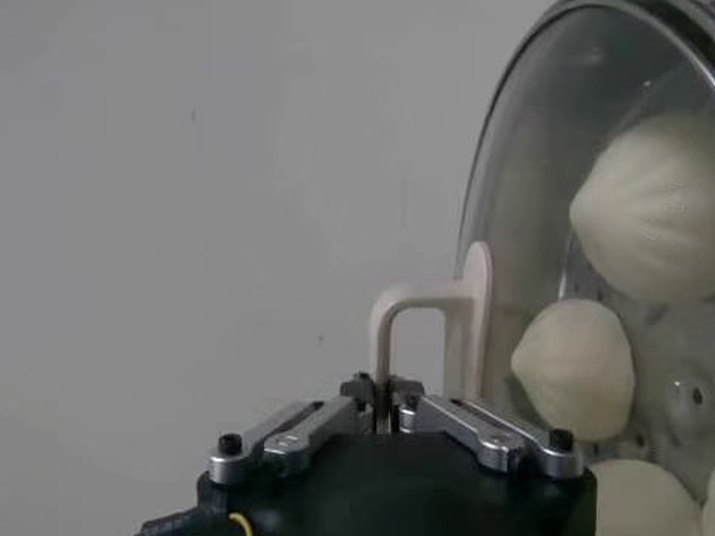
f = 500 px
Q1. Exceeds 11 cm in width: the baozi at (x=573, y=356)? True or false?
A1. False

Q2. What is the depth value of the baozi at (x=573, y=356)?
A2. Roughly 256 mm

